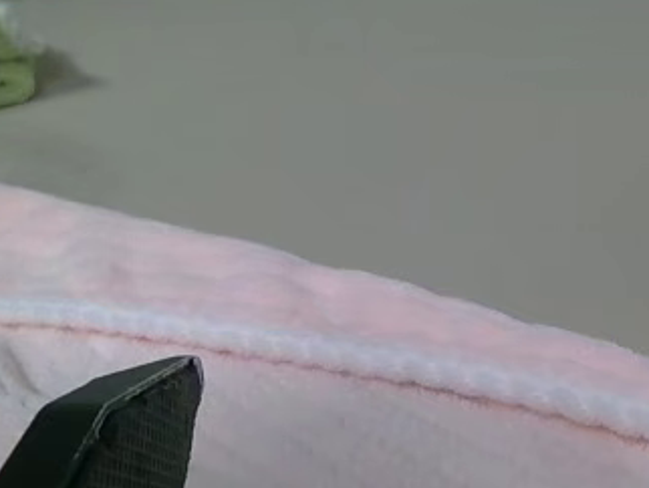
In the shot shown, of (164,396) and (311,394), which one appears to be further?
(311,394)

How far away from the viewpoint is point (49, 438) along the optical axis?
0.073 m

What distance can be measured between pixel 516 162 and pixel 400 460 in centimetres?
16.0

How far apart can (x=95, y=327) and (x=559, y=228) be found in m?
0.150

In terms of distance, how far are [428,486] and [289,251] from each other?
0.122 metres

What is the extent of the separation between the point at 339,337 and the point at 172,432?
13.2cm

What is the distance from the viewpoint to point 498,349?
208 millimetres

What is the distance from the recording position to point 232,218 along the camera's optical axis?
307 millimetres

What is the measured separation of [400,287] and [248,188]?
0.109 meters

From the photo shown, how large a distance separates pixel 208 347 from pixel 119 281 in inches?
2.03

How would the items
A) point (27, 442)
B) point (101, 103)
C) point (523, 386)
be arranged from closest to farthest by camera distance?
point (27, 442) < point (523, 386) < point (101, 103)

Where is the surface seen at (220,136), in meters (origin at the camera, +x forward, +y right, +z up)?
(0.382, -0.047, 0.049)

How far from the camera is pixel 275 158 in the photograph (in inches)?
13.70

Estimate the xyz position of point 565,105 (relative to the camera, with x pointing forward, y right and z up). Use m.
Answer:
(0.345, 0.104, 0.060)

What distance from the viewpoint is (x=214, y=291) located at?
251 millimetres

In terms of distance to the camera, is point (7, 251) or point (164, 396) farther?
point (7, 251)

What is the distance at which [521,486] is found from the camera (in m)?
0.168

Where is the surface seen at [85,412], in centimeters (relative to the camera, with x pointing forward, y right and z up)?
(7.7, -2.3, -1.6)

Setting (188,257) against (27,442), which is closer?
(27,442)

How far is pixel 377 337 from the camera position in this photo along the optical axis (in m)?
0.220

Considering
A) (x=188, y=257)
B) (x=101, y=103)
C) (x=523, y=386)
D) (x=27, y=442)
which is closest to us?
(x=27, y=442)

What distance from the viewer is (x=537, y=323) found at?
216mm

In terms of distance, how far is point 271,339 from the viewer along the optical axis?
0.744 feet
